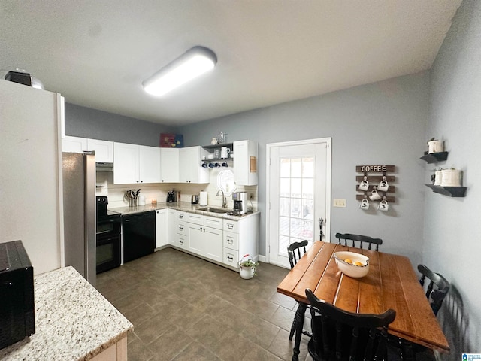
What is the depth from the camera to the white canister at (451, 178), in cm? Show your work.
Opposite edges: (441, 177), (461, 177)
True size across the view ~ 13.4 cm
Size in pixels = 461 - 441 = 20 px
Focal length ~ 190 px
Depth = focal length * true size / size in pixels = 190 * 13.4 / 20 = 127.3 cm
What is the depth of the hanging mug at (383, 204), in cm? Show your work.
Opposite edges: (384, 196), (384, 211)
True size across the view ~ 19.2 cm
Size in pixels = 211 - 196 = 15 px
Depth = focal length * true size / size in pixels = 190 * 19.2 / 15 = 243.2 cm
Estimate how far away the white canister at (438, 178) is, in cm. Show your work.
Opposite edges: (438, 170), (437, 185)
True size across the view ~ 11.7 cm
Size in pixels = sqrt((438 - 437)**2 + (185 - 170)**2) = 15 px
Depth = focal length * true size / size in pixels = 190 * 11.7 / 15 = 148.2 cm
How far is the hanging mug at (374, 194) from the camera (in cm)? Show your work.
Opposite edges: (374, 185), (374, 201)
True size across the view ~ 19.2 cm
Size in pixels = 201 - 185 = 16 px
Depth = focal length * true size / size in pixels = 190 * 19.2 / 16 = 228.0 cm
